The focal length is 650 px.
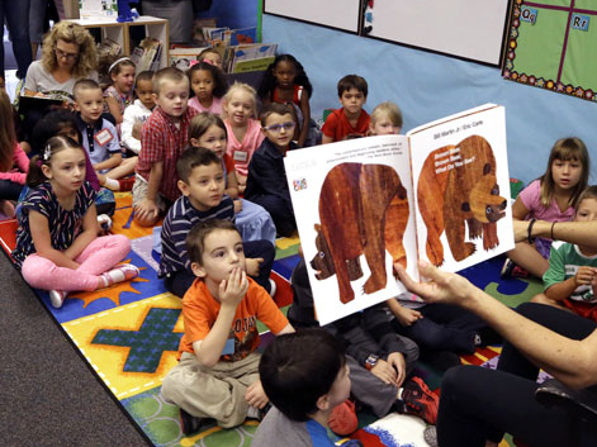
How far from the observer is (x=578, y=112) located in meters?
3.76

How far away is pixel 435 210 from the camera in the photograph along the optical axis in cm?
155

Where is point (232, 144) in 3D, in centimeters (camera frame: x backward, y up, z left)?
(-407, 49, 41)

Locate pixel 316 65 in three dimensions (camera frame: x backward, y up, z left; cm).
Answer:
(-563, 138, -16)

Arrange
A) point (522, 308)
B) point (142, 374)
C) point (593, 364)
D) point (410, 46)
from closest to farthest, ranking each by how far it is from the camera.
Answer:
point (593, 364) → point (522, 308) → point (142, 374) → point (410, 46)

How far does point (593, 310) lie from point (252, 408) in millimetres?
1587

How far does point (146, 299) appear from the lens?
2.97 metres

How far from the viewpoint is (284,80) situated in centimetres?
512

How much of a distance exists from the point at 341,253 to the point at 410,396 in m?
1.00

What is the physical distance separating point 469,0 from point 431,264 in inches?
128

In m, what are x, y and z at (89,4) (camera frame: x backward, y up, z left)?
(-5.63, 1.87, 1.78)

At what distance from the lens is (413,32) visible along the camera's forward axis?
4.70m

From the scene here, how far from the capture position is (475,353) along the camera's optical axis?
8.60 feet

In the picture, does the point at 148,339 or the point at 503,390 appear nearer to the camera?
the point at 503,390

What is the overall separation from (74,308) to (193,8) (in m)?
4.31

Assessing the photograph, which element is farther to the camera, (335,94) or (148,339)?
(335,94)

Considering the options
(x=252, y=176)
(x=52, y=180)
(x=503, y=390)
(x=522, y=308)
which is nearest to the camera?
(x=503, y=390)

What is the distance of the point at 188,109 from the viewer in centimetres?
391

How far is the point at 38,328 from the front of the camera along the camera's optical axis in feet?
8.91

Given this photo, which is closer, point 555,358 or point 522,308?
point 555,358

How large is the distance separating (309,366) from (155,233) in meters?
2.10

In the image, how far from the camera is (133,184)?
13.8ft

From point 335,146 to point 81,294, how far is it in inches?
78.5
